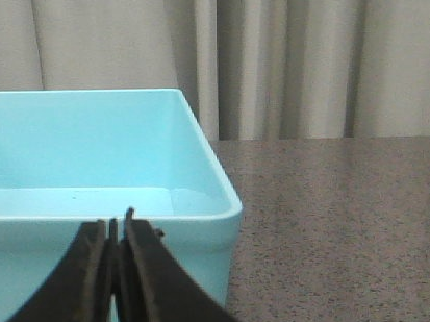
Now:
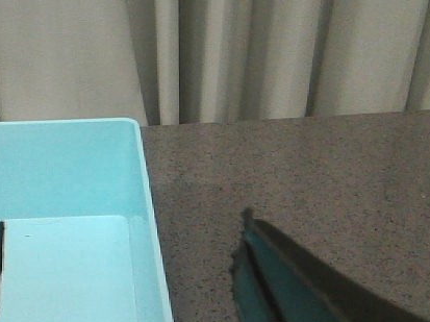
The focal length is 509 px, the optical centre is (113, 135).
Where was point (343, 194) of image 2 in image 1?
[383, 182]
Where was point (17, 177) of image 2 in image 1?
[67, 144]
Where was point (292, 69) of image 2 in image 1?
[328, 85]
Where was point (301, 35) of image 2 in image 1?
[335, 52]
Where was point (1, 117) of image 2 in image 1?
hidden
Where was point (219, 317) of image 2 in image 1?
[260, 256]
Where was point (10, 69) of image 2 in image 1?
[62, 79]
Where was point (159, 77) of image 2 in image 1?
[200, 91]
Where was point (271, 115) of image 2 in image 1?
[309, 132]
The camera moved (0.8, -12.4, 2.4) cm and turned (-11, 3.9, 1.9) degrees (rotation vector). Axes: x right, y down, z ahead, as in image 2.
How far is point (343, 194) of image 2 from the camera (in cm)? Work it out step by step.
Same point in image 1: (383, 182)
Lens distortion: small
With the camera's turn undone = (383, 182) rotated by (11, -3.9, -1.9) degrees = (340, 76)
Shift in y = 76 - 194 = -118 px
Pixels from centre = 76 - 135 = -59 px
Depth = (focal length * move down - pixels from centre * move ahead) / shift = (509 * (-12.4) - (-59) * 2.4) / (-118) = (-6311.6 - (-141.6)) / (-118) = -6170 / (-118) = 52.3 cm
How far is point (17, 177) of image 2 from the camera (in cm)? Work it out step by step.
Same point in image 1: (67, 144)
Lens distortion: small
With the camera's turn undone = (67, 144) rotated by (11, -3.9, -1.9) degrees = (29, 47)
Shift in y = 47 - 177 = -130 px
Pixels from centre = 47 - 135 = -88 px
Depth = (focal length * move down - pixels from centre * move ahead) / shift = (509 * (-12.4) - (-88) * 2.4) / (-130) = (-6311.6 - (-211.2)) / (-130) = -6100.4 / (-130) = 46.9 cm
